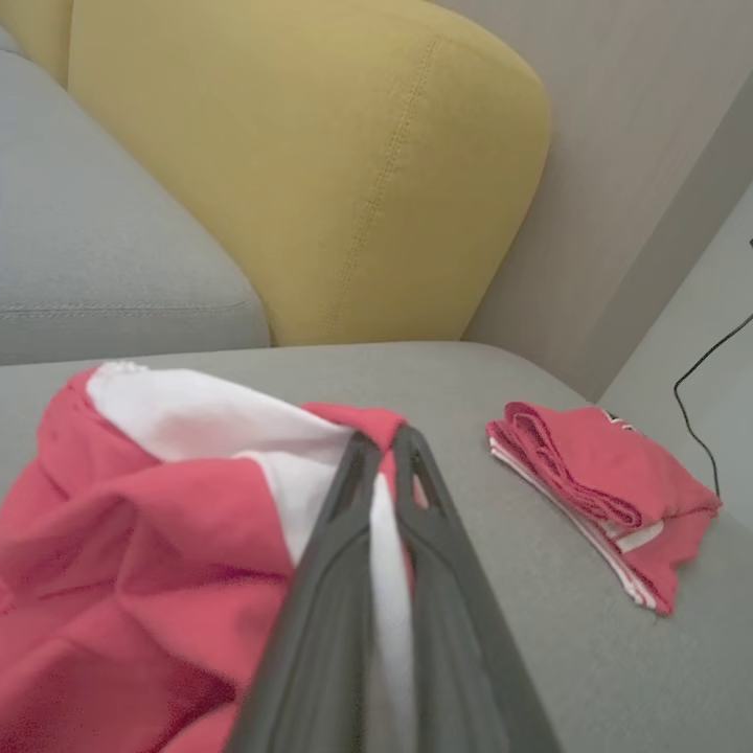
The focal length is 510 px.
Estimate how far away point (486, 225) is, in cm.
65.5
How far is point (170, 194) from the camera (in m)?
0.805
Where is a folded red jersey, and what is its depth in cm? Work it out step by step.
Pixel: (605, 480)
Endpoints: (531, 404), (688, 561)
Size in the image = √((688 - 531)² + (561 - 404)²) = 222 px
Actual size ≈ 16.1 cm
Depth = focal length · actual size / size in the image = 510 · 16.1 / 222 = 37.0 cm
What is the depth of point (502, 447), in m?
0.405
